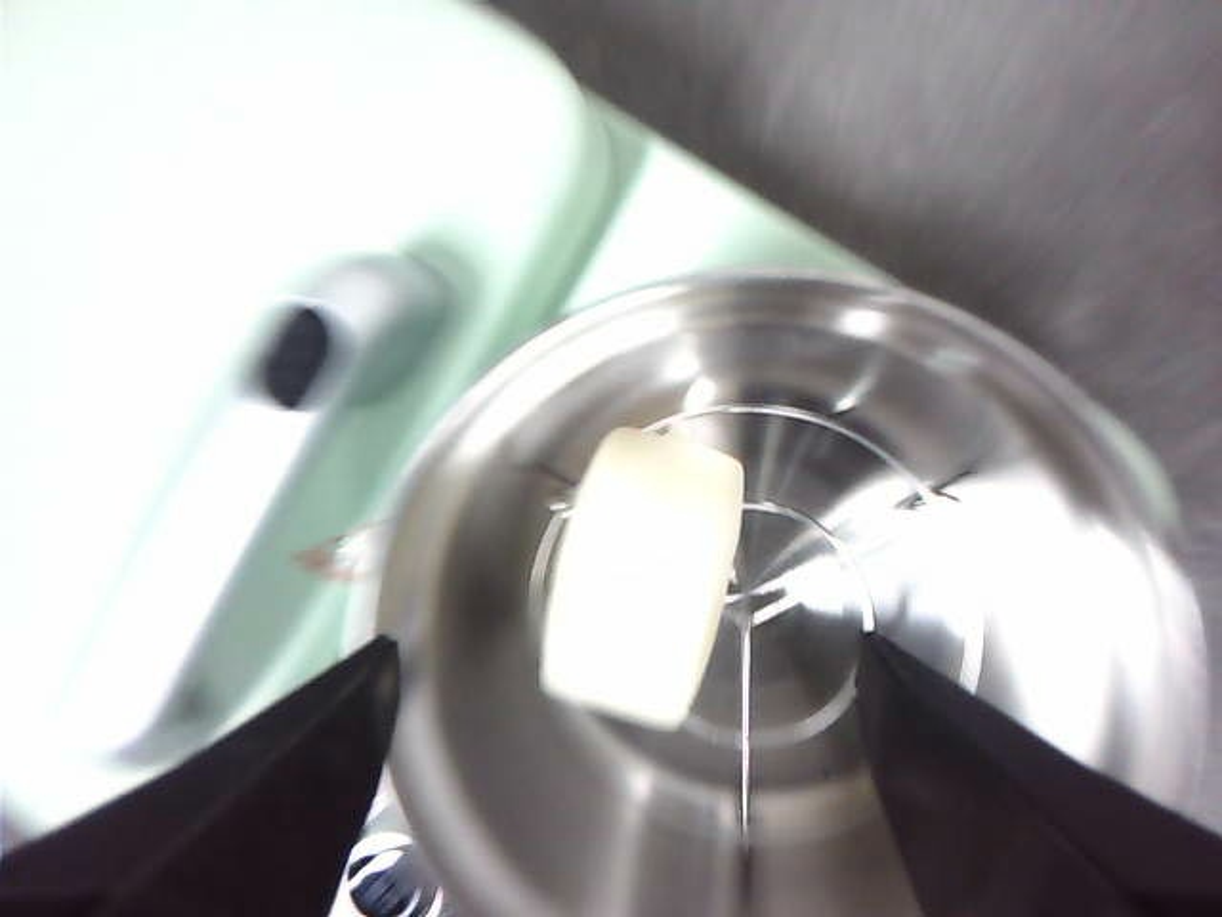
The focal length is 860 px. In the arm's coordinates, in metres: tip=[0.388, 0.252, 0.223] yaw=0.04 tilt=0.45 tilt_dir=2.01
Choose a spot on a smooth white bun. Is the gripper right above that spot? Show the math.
Smooth white bun: at (640, 575)
Spot straight below the gripper: (676, 610)
Offset right in the image ≈ -0.007 m
Offset up in the image ≈ 0.007 m
Image right, in the arm's axes = (cos(yaw), sin(yaw)) = (cos(0.04), sin(0.04)) = (0.999, 0.040)
Image up, in the arm's axes = (-sin(yaw), cos(yaw)) = (-0.040, 0.999)
Move = offset right × image right + offset up × image up = -0.007 × (0.999, 0.040) + 0.007 × (-0.040, 0.999) = (-0.007, 0.007) m
Target = tip + move = (0.388, 0.252) + (-0.007, 0.007) = (0.381, 0.259) m
Length of the move = √((-0.007)² + 0.007²) = 0.010 m
Lined up (within 0.02 m)? 0.010 < 0.02, so yes
